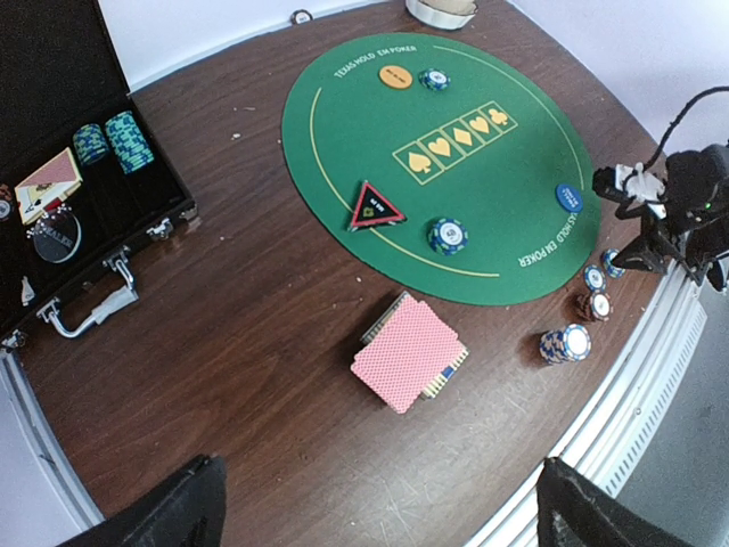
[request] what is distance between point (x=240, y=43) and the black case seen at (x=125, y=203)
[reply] 31.6 cm
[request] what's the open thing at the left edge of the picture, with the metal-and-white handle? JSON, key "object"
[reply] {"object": "black case"}
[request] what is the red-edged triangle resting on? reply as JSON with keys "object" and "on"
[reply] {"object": "red-edged triangle", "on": "green poker mat"}
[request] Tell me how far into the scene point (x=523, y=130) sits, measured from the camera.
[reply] 53.2 cm
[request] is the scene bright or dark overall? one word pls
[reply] Bright
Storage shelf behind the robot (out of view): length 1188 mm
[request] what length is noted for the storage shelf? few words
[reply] 1188 mm
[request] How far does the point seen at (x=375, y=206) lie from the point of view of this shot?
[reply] 41.8 cm
